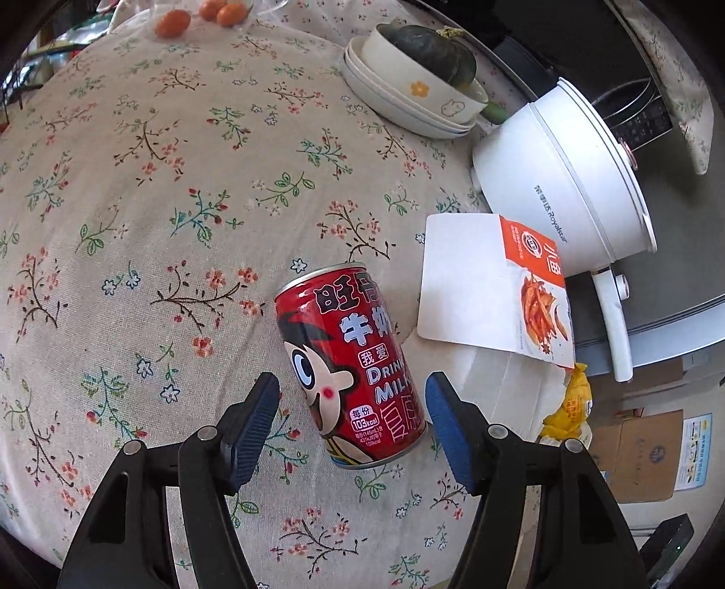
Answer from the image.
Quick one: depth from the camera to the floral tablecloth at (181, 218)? Approx. 133 millimetres.
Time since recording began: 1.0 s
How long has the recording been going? It has been going for 1.0 seconds.
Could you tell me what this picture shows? A gripper with two dark fingers is reaching toward a red can on a flower-patterned cloth, with kitchen items around it.
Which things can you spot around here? There is a drink can, a white pot, stacked bowls, a dark green squash, some orange fruits, a snack package and a cardboard box.
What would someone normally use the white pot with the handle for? Cooking food
